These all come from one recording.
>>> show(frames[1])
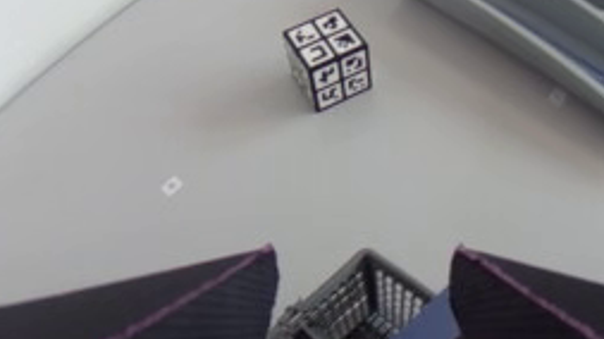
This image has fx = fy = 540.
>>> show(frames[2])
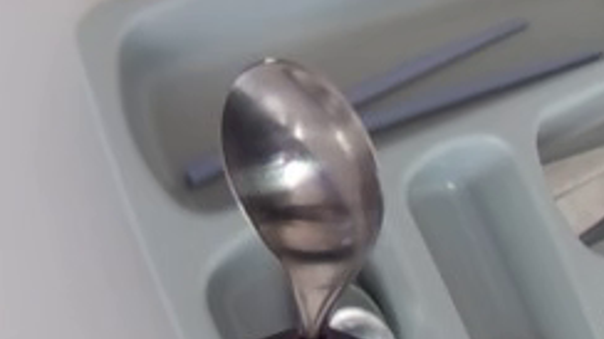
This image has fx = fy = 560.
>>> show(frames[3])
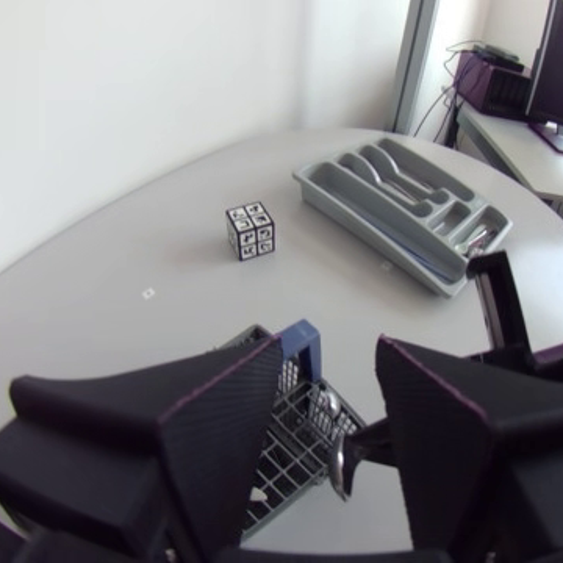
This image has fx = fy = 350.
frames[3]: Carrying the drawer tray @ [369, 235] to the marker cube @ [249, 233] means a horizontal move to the left in the frame.
